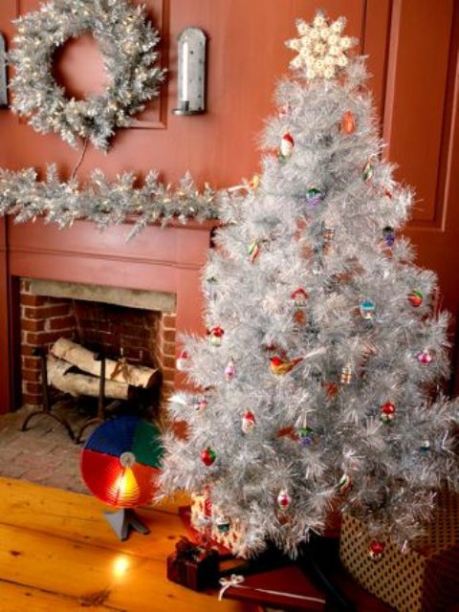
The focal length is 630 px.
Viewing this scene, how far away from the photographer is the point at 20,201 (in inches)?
109

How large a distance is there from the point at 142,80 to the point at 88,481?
1.58m

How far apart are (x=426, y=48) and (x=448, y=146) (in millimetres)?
393

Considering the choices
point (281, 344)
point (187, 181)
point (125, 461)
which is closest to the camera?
point (281, 344)

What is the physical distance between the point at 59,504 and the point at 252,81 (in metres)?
1.86

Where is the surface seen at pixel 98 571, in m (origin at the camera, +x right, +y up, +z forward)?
(-0.43, -0.87, 2.07)

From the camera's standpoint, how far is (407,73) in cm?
250

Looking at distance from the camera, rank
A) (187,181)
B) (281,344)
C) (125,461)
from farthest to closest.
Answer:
(187,181), (125,461), (281,344)

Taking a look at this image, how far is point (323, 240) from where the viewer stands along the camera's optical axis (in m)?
1.85

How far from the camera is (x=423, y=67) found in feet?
8.21

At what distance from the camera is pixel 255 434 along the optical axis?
1.90m

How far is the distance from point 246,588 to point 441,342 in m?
0.97

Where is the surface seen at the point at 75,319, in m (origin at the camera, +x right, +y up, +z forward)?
(-0.84, -0.08, 3.45)

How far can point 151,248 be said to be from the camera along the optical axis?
9.30ft

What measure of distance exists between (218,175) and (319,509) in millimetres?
1474

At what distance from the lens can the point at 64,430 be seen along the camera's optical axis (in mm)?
3117

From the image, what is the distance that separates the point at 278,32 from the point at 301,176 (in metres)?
1.01

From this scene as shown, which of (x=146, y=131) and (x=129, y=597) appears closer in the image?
(x=129, y=597)

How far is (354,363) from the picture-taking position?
70.4 inches

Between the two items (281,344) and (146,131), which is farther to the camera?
(146,131)

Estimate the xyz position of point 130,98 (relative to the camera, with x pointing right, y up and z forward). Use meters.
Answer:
(-0.41, 0.85, 2.59)

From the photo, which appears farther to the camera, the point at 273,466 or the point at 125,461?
the point at 125,461

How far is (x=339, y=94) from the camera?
6.00 feet
